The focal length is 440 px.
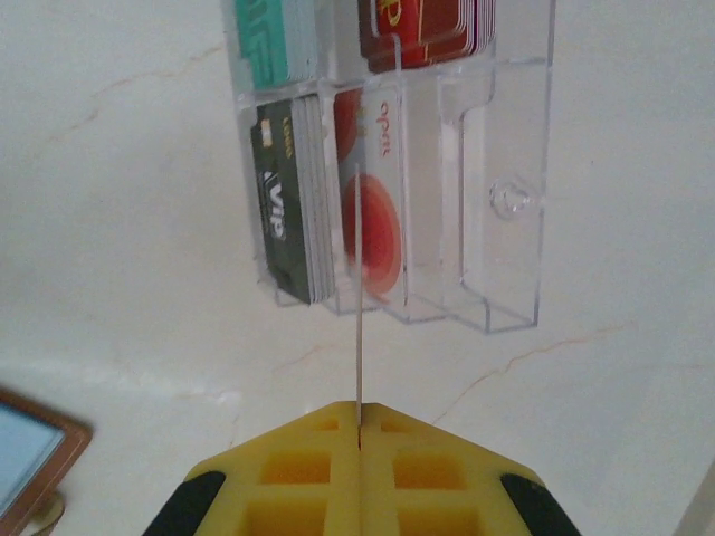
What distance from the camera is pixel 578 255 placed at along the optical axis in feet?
0.983

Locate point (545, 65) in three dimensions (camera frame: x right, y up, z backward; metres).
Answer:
(0.112, 0.120, -0.257)

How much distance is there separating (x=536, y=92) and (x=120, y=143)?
9.06 inches

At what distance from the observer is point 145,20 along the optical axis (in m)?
0.194

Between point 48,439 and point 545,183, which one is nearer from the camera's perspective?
point 48,439

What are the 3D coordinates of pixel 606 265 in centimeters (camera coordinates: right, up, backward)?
(17.8, 0.2, -30.9)

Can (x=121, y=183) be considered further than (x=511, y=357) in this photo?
No

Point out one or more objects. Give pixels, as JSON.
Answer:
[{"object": "credit card", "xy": [359, 335]}, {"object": "card holder", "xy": [434, 201]}, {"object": "clear tray", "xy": [492, 201]}]

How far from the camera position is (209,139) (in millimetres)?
214

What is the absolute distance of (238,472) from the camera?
6.3 cm

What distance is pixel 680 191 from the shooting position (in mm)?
313

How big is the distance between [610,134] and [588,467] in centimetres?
26.6

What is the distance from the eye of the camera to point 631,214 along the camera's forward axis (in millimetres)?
305

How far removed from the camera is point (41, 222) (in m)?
0.202

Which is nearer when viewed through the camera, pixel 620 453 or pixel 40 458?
pixel 40 458

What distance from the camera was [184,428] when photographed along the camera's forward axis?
249 mm

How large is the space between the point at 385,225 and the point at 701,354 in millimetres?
346
